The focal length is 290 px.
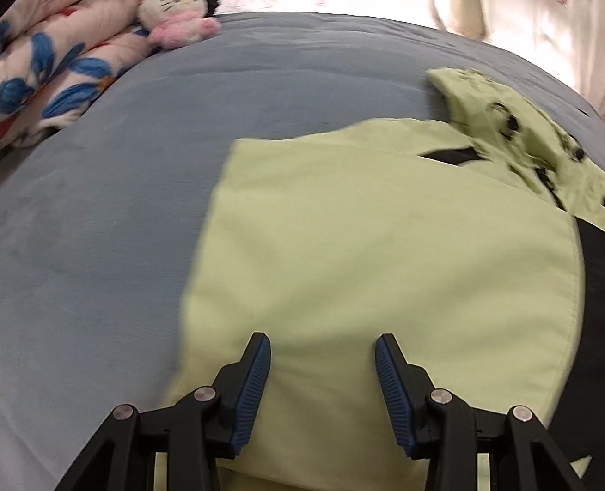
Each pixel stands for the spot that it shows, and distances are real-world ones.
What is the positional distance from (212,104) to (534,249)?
32.6cm

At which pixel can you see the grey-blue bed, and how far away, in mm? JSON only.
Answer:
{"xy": [88, 233], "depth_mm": 171}

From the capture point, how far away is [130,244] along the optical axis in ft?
0.534

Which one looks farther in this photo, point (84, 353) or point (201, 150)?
point (201, 150)

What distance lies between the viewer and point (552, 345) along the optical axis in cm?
9.9

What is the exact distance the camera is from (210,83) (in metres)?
0.320

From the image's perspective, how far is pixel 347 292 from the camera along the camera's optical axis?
0.124 metres

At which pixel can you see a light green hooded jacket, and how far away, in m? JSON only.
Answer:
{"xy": [366, 244], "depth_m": 0.139}

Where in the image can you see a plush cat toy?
(172, 12)

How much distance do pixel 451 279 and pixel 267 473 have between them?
11.9cm

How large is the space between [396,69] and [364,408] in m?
0.420

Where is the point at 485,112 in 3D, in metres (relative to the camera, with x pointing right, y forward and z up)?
(0.169, 0.206, 0.130)

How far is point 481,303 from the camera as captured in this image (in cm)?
11.6

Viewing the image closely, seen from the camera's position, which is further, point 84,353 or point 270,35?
point 270,35

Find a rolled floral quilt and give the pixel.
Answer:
[43,63]

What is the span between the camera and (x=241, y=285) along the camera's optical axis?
0.130 metres

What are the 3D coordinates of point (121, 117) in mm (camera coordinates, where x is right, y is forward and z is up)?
(-241, 294, 175)

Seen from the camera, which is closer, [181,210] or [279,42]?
[181,210]

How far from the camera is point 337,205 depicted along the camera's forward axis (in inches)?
6.21

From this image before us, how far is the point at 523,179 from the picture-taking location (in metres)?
0.204

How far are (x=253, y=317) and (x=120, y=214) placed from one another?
14.2 centimetres
